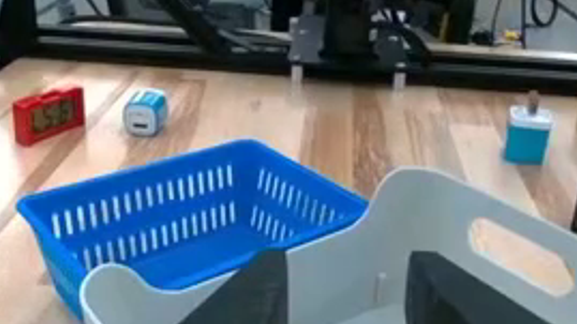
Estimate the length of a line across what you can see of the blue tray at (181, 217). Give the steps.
True size ≈ 15.6 cm
Edges: (45, 260), (325, 178)
Size in the image = √((325 - 45)² + (260 - 178)²) = 292 px
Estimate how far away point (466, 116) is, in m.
0.66
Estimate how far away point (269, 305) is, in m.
0.08
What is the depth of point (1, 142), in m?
0.56
